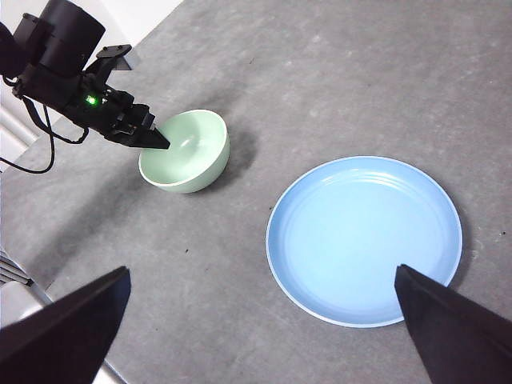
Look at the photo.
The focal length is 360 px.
The blue plate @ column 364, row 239 sideways from the fingers: how far?
Right 4.5 in
How far is the blue plate in front of your fingers, counting only the direction they point?
About 9.9 in
